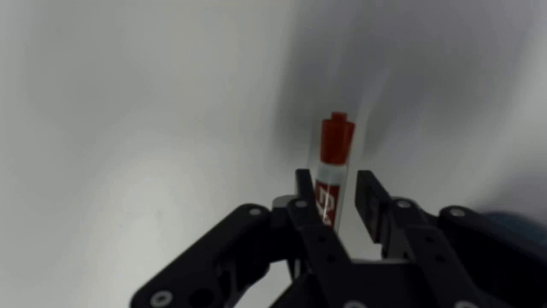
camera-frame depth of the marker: 0.179 meters
